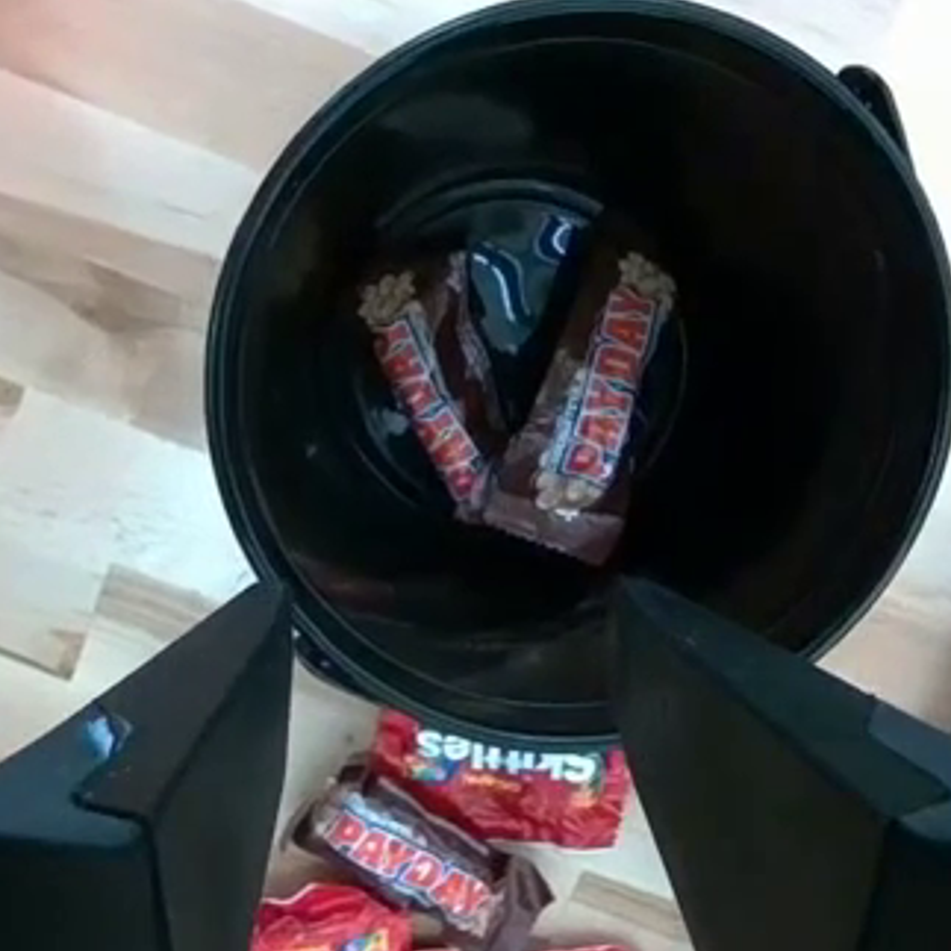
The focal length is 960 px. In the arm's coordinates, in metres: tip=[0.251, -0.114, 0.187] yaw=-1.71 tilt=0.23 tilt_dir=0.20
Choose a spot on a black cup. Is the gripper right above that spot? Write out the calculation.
Black cup: pixel (257, 387)
Going straight down, the gripper lands at: (469, 453)
Error right in the image ≈ -0.044 m
Error up in the image ≈ 0.022 m
Image right, in the arm's axes = (cos(yaw), sin(yaw)) = (cos(-1.71), sin(-1.71)) = (-0.139, -0.990)
Image up, in the arm's axes = (-sin(yaw), cos(yaw)) = (0.990, -0.139)
Move = error right * image right + error up * image up = -0.044 * (-0.139, -0.990) + 0.022 * (0.990, -0.139) = (0.028, 0.041) m
Goal = tip + move = (0.251, -0.114) + (0.028, 0.041) = (0.279, -0.073) m
Length of the move = sqrt(0.028^2 + 0.041^2) = 0.050 m
Lined up (within 0.02 m)? 0.050 >= 0.02, so no
